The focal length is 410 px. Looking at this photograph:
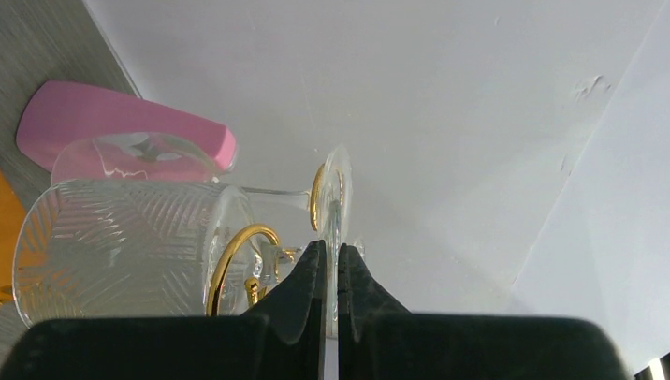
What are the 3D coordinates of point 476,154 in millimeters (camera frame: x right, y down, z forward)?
(190, -47, 542)

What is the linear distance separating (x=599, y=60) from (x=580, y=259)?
38.9 centimetres

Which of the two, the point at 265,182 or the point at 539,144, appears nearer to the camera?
the point at 539,144

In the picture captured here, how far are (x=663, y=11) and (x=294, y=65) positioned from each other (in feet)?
1.22

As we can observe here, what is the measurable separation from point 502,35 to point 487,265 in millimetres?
455

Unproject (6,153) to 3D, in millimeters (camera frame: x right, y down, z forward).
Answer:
(-316, -35, 387)

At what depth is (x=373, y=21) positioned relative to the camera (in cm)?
42.9

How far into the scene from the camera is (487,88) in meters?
0.46

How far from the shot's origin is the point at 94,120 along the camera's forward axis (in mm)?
398

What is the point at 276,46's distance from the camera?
47.5 centimetres

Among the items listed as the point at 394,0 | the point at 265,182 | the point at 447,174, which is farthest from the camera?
the point at 265,182

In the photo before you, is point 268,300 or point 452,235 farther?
point 452,235

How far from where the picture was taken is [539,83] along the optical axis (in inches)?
17.54

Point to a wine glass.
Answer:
(333, 184)

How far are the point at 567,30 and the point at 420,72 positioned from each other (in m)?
0.15

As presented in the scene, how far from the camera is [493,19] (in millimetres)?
402

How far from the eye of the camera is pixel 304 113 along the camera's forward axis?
0.55m

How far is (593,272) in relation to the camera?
69.2cm
